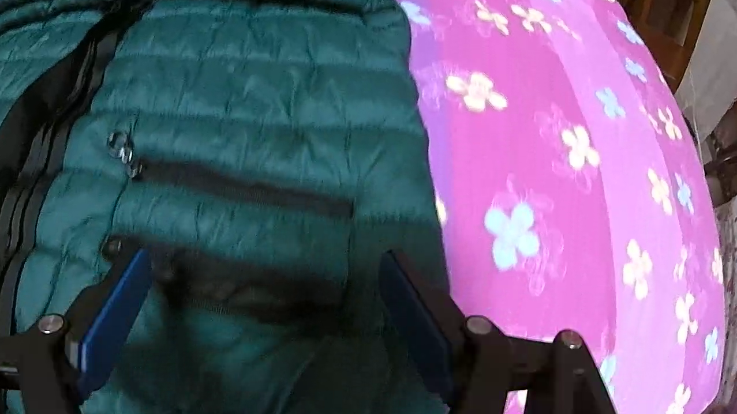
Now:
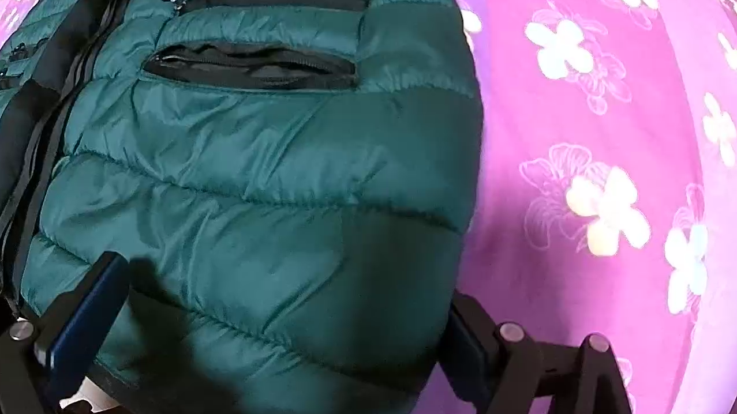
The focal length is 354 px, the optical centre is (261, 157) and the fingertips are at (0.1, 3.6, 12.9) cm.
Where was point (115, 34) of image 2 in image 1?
[57, 186]
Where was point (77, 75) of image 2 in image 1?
[14, 227]
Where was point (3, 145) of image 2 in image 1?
out of view
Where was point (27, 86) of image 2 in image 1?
out of view
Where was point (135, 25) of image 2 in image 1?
[82, 181]
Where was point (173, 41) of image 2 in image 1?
[136, 228]
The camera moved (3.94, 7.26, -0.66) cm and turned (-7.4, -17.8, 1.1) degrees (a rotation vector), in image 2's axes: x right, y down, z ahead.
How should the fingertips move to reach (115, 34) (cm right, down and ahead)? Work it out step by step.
Same point in image 1: (57, 186)
Lens distortion: too large to triangulate
Estimated depth ~ 20.0 cm
Right of the camera ~ -9.2 cm
Down from the camera ~ -7.8 cm
Offset = (right, down, depth) - fingertips = (-9.2, -7.8, 20.0) - (0.1, 3.6, 12.9) = (-9.3, -11.4, 7.1) cm
Between the fingers? no
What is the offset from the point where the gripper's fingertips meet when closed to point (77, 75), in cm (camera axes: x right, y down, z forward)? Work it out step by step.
Same point in image 1: (14, 227)
Lens distortion: too large to triangulate
Estimated depth ~ 20.6 cm
Right of the camera ~ -12.2 cm
Down from the camera ~ -5.4 cm
Offset = (right, down, depth) - fingertips = (-12.2, -5.4, 20.6) - (0.1, 3.6, 12.9) = (-12.3, -9.0, 7.7) cm
Between the fingers? no
